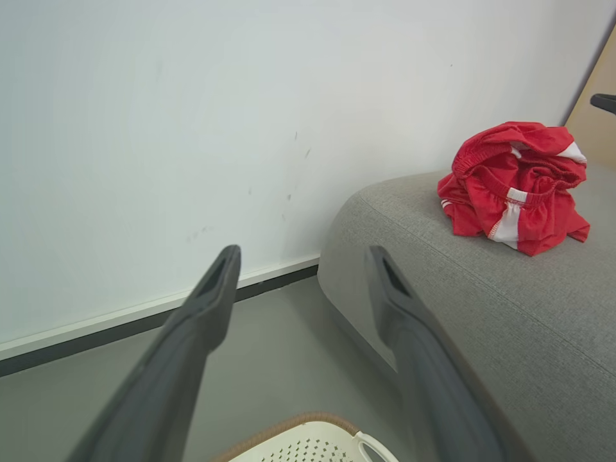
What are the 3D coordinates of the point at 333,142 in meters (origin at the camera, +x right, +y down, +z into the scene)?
(0.052, -0.179, 0.633)

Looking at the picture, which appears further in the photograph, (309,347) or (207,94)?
(309,347)

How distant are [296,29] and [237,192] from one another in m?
0.277

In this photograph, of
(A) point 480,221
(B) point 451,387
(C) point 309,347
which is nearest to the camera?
(B) point 451,387

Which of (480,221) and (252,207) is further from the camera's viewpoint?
(252,207)

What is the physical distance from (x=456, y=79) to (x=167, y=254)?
0.748 m

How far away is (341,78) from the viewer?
1.872 feet

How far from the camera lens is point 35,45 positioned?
12.84 inches

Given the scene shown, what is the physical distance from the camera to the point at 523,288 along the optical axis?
1.236 feet

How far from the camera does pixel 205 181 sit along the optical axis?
519 mm

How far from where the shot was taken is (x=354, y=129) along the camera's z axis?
64.9cm

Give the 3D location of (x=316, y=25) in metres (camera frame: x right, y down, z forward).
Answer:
(0.014, -0.327, 0.497)

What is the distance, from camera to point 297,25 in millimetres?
480

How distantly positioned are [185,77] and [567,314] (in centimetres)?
56.6

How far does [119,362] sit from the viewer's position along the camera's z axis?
0.530 meters

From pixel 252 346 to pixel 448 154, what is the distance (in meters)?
0.728

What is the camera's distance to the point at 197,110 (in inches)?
18.09

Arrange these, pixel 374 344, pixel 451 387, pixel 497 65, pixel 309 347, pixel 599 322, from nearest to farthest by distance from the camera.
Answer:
pixel 451 387
pixel 599 322
pixel 374 344
pixel 309 347
pixel 497 65

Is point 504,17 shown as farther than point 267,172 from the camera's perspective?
Yes

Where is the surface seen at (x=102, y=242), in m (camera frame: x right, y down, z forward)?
(-0.322, 0.018, 0.469)

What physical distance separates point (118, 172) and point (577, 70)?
145.3 centimetres

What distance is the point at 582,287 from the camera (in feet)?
1.219

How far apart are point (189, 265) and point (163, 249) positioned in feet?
0.212
